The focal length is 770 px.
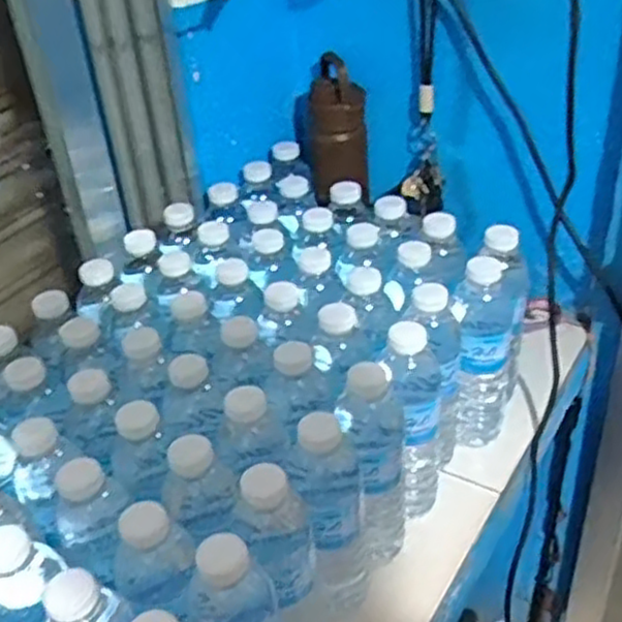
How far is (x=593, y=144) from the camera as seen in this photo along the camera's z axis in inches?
32.63

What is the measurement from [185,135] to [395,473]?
1.521 feet

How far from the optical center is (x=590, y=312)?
0.938m

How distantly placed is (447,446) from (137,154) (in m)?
0.490

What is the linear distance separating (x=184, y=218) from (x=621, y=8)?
0.483 metres

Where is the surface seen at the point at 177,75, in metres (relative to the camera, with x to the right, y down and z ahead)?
(-0.144, -0.252, 0.838)

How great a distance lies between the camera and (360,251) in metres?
0.778

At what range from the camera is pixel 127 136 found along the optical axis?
90.8 centimetres

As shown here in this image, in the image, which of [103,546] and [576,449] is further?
[576,449]

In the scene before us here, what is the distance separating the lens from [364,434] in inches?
24.07

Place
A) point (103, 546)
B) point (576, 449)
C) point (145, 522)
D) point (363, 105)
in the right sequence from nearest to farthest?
point (145, 522)
point (103, 546)
point (363, 105)
point (576, 449)

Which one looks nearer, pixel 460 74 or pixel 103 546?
pixel 103 546

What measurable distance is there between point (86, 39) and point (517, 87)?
0.477 m

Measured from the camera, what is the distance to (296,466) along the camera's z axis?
0.597 m

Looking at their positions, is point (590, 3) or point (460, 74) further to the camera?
point (460, 74)

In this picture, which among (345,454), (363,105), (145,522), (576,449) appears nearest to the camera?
(145,522)

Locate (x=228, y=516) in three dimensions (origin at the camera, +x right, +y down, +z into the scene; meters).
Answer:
(-0.059, 0.146, 0.544)

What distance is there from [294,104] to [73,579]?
0.698 m

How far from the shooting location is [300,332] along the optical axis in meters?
0.713

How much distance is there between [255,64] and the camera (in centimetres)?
98.5

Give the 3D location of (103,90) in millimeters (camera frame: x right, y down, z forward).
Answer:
(-236, -251, 888)

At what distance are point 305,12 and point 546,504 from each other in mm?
783

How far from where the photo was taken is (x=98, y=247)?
0.813 meters
